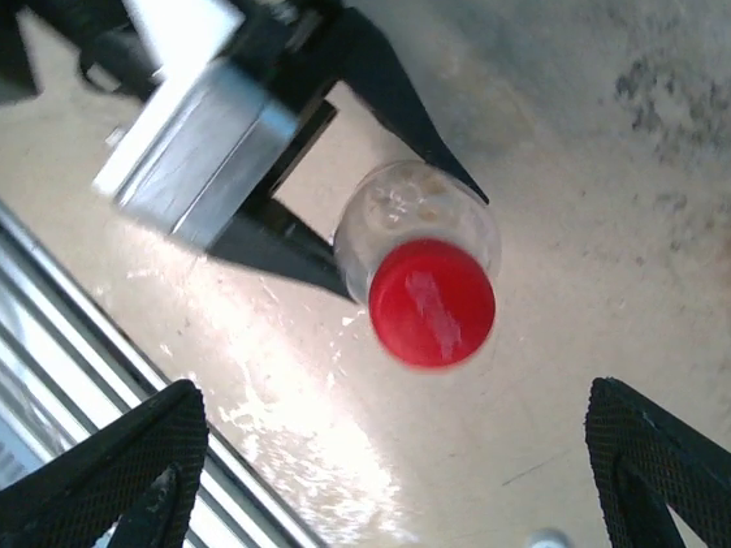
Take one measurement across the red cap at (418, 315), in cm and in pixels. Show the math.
Real size ≈ 3.1 cm
Edges: (386, 348), (474, 260)
Size in the image = √((474 − 386)² + (348 − 260)²) = 124 px
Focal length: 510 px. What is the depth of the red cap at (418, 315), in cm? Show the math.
Distance = focal length × real size / size in the image = 510 × 3.1 / 124 = 12.8 cm
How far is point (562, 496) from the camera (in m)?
0.364
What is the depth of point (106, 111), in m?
0.371
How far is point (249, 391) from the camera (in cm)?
37.2
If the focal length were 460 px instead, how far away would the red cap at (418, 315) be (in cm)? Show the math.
Distance = focal length × real size / size in the image = 460 × 3.1 / 124 = 11.5 cm
